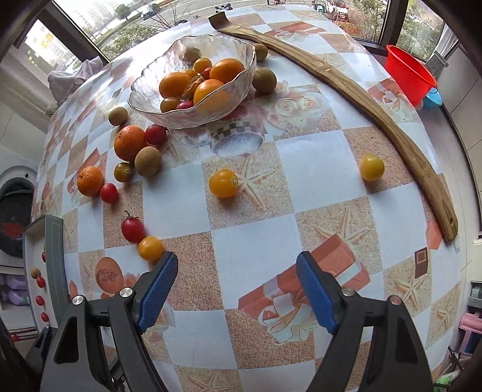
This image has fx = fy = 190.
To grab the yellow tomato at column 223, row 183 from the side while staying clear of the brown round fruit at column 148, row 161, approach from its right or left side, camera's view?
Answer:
right
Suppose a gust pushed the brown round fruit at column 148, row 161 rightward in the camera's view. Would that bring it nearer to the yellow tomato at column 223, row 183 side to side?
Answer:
yes
